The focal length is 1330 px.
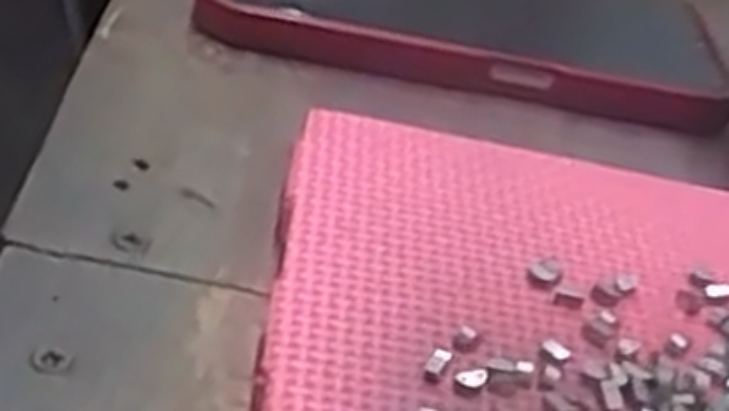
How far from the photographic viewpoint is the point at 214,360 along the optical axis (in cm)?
27.6

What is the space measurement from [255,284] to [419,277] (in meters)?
0.037

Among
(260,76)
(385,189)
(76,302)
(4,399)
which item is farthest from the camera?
(260,76)

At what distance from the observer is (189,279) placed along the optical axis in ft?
0.970

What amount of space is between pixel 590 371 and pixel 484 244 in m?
0.045

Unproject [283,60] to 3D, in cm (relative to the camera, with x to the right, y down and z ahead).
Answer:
(-2.4, -4.2, 38.8)

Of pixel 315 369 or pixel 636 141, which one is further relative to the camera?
pixel 636 141

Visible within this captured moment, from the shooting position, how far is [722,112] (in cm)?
41.3

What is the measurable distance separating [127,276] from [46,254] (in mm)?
18

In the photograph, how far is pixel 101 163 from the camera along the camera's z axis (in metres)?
0.325

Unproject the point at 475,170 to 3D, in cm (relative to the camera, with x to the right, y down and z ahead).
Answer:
(2.8, -0.9, 33.6)

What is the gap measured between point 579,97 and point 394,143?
3.68 inches

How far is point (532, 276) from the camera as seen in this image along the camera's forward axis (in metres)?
0.295

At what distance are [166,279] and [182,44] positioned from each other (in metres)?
0.115

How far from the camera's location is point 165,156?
1.101ft

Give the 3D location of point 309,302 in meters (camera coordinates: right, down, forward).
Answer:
(-0.011, 0.020, 0.275)

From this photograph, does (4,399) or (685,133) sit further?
(685,133)

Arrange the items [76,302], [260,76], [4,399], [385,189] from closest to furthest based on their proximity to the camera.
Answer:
[4,399], [76,302], [385,189], [260,76]

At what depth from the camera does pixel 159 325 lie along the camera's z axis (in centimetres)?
28.2

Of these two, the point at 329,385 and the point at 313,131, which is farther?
the point at 313,131

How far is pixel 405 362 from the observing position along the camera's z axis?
262mm

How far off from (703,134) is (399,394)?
197 millimetres

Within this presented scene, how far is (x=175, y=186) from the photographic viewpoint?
327mm
